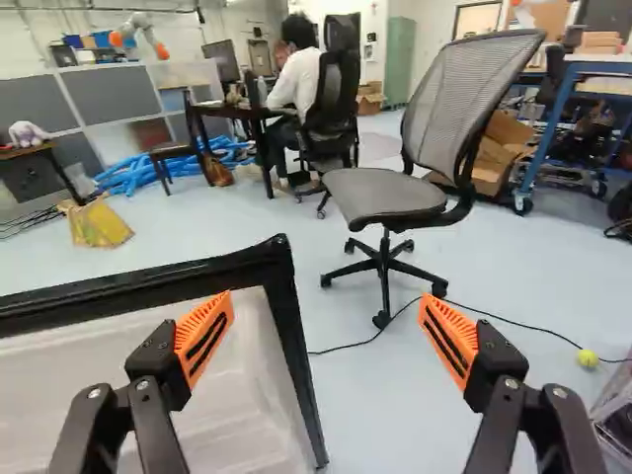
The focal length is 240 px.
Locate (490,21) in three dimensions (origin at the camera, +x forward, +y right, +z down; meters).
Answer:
(4.648, 3.379, -4.626)

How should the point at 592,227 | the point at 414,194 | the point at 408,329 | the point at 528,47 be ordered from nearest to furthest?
the point at 528,47 → the point at 414,194 → the point at 408,329 → the point at 592,227

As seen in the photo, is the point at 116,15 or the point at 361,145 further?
the point at 116,15

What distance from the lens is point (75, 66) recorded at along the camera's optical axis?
219.5 centimetres

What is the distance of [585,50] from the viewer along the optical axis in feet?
4.172

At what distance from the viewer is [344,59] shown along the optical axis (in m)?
1.457

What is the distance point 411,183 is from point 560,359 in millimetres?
917

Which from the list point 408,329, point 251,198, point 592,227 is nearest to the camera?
point 408,329

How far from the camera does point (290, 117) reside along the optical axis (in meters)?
1.716

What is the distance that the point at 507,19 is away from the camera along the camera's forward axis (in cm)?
416.8

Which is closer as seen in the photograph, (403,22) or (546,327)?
(546,327)

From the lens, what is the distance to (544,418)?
0.326ft

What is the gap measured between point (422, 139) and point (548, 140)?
114.1cm

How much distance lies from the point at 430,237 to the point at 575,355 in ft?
2.969

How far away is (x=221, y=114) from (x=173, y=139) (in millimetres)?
1469

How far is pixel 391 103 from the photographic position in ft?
19.802

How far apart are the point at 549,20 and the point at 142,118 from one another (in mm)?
6379

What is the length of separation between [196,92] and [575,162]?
4111 millimetres

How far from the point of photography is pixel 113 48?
258.2cm

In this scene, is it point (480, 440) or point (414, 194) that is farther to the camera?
point (414, 194)

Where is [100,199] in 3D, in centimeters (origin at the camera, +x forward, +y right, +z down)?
(170.8, -165.8, -34.3)

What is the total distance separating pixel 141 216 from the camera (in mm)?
2104

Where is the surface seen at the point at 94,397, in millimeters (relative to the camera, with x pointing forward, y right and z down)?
(97, -98, 64)
